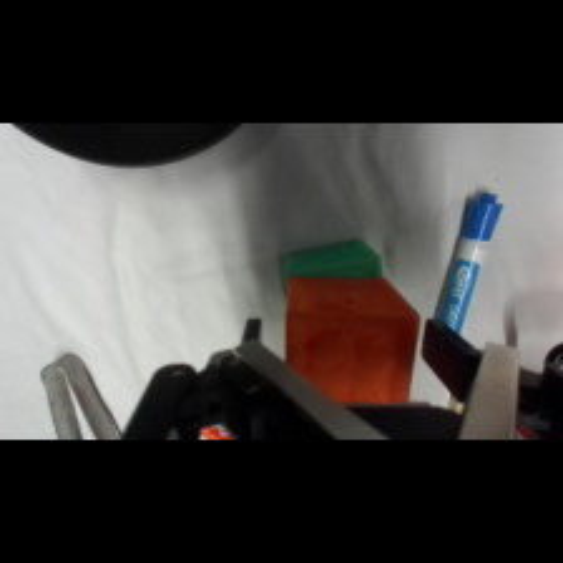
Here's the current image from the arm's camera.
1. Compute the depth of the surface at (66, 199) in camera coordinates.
0.214 m
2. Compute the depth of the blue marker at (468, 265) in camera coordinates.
0.205 m
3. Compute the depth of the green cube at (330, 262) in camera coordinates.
0.183 m
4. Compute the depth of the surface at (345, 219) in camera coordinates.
0.212 m
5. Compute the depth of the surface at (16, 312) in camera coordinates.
0.242 m
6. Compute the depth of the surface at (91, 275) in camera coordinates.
0.230 m
